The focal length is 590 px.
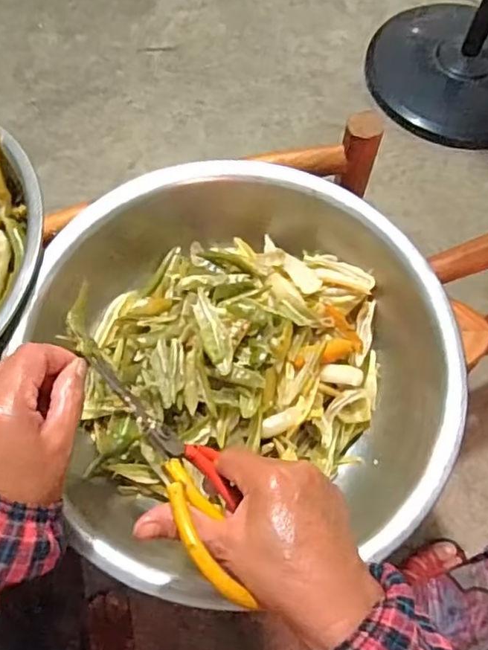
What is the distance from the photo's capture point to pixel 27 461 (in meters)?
0.317

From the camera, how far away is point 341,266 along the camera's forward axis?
542mm

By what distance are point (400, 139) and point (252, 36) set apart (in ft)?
1.387

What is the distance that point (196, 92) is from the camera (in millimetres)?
1255

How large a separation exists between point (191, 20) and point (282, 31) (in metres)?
0.207

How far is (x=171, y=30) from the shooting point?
52.13 inches

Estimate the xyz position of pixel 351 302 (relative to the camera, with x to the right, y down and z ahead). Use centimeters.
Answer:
(9.6, -2.0, 52.9)

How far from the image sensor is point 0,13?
134.3 centimetres

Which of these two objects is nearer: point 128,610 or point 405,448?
point 405,448

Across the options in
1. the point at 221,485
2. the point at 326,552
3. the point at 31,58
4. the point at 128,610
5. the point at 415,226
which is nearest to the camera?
the point at 326,552

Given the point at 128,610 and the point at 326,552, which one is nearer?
the point at 326,552

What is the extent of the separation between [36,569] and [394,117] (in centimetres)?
115.3

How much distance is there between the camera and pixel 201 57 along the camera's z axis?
4.254ft

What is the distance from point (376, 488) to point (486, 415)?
53.5 cm

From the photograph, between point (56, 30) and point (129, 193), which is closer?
point (129, 193)

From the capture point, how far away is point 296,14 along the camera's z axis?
1367 mm

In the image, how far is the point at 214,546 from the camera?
331mm

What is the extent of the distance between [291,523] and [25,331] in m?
0.269

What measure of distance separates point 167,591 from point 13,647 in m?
0.124

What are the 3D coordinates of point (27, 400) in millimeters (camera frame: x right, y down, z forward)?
(-121, 42, 321)

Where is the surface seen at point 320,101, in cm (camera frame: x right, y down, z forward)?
(15.8, -46.5, 124.3)

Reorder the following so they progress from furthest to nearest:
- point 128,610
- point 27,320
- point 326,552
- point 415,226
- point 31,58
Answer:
point 31,58
point 415,226
point 128,610
point 27,320
point 326,552

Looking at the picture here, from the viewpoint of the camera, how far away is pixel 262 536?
1.076ft
